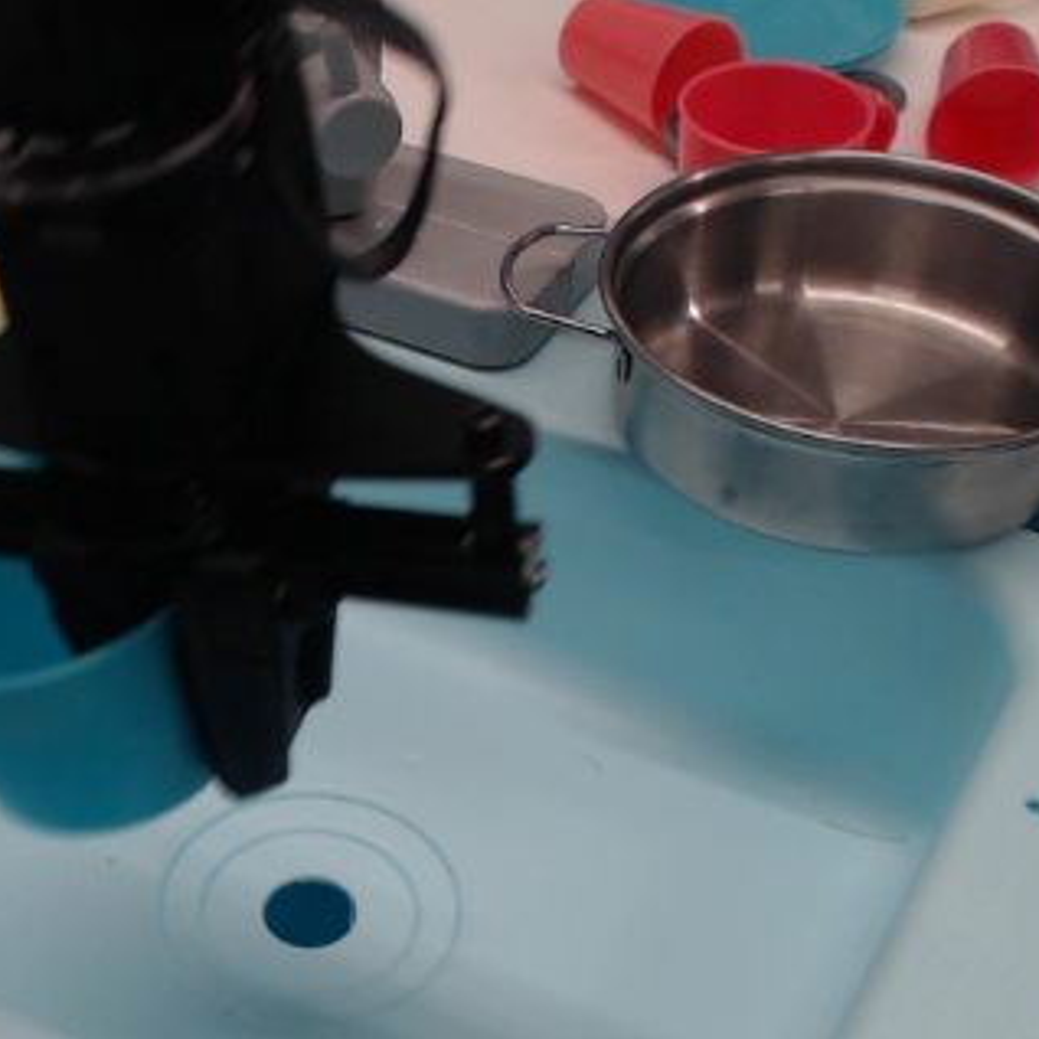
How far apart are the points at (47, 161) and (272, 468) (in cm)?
5.0
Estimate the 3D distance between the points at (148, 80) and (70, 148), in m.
0.01
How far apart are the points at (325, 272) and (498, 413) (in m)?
0.04
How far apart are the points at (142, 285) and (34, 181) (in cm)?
2.1
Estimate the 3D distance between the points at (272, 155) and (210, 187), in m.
0.02
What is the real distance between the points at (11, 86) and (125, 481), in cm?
5.5
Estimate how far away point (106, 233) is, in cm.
23.7
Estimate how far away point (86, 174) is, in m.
0.23
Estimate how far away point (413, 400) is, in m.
0.26
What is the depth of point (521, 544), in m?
0.27
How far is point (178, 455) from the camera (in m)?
0.26
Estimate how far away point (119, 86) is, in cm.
22.0
